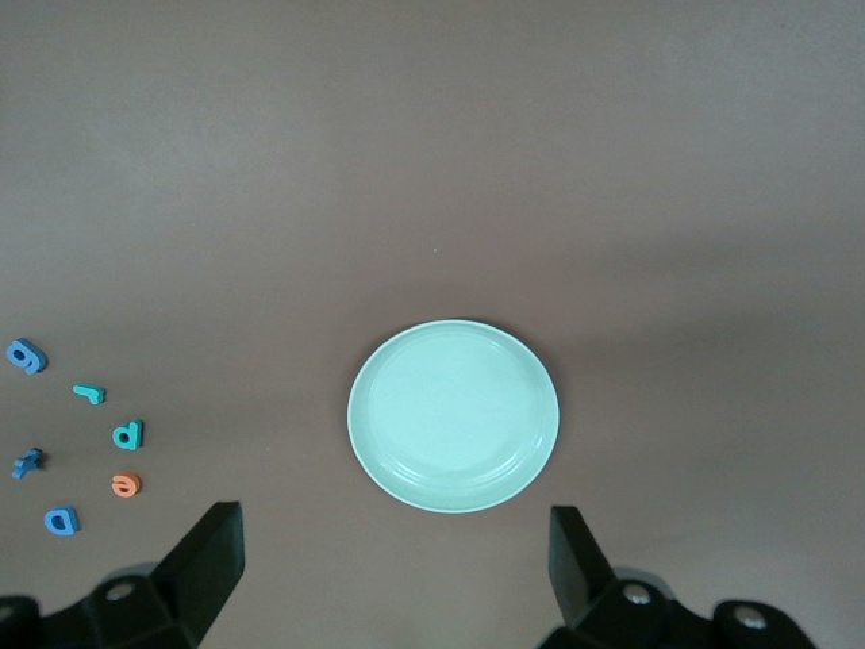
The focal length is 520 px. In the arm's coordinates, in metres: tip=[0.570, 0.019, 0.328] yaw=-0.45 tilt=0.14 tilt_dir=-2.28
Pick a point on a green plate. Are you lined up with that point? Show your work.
Green plate: at (452, 417)
Spot straight below the gripper: (432, 303)
Offset right in the picture ≈ 0.018 m
Offset up in the picture ≈ -0.113 m
Picture right, in the arm's axes = (cos(yaw), sin(yaw)) = (cos(-0.45), sin(-0.45)) = (0.900, -0.435)
Picture up, in the arm's axes = (-sin(yaw), cos(yaw)) = (0.435, 0.900)
Move = offset right * picture right + offset up * picture up = 0.018 * (0.900, -0.435) + (-0.113) * (0.435, 0.900) = (-0.033, -0.110) m
New position = tip + move = (0.570, 0.019) + (-0.033, -0.110) = (0.537, -0.091) m
Length of the move = sqrt((-0.033)^2 + (-0.110)^2) = 0.115 m
Lined up (within 0.02 m)? 0.115 >= 0.02, so no
